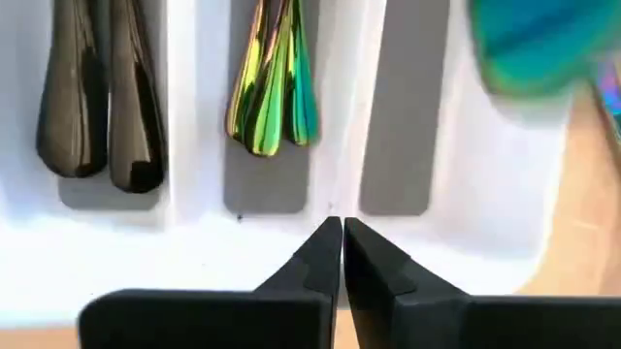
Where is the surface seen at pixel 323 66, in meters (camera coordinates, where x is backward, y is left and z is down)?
(-0.128, -0.004, -0.045)

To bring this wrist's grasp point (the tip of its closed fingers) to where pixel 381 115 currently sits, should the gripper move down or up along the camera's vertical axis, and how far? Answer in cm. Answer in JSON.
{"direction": "up", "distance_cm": 4.7}

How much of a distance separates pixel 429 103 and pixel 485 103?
0.094 ft

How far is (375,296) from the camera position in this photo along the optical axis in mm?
68

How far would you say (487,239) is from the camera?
0.518ft

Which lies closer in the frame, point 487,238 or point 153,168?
point 153,168

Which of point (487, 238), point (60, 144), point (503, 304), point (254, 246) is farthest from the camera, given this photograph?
point (487, 238)

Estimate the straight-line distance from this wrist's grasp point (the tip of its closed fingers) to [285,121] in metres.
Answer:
0.050

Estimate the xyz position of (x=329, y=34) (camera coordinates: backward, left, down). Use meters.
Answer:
(-0.126, -0.007, -0.058)

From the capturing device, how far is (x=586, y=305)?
3.5 centimetres

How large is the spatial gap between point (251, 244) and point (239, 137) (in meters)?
0.046

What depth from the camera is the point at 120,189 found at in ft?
0.377

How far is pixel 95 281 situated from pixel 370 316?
111 millimetres

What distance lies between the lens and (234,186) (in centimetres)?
13.0

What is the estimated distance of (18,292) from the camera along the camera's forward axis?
0.378 feet

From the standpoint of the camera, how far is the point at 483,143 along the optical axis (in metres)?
0.151

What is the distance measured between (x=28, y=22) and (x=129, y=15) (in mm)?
30

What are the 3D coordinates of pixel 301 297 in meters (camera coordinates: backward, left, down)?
(-0.035, 0.001, 0.013)

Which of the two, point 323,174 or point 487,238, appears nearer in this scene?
point 323,174

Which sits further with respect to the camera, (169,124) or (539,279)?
(539,279)

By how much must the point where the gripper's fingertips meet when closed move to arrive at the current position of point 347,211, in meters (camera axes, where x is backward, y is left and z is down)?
(-0.031, -0.005, -0.004)

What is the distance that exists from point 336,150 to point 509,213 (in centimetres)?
9.6

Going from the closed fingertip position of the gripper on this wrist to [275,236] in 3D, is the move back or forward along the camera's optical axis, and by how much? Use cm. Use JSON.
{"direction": "forward", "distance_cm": 2.6}

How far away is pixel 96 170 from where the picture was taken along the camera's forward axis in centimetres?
11.3

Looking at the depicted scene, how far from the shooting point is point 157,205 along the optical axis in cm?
12.3

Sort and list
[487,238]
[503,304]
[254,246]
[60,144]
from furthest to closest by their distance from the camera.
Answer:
[487,238]
[254,246]
[60,144]
[503,304]
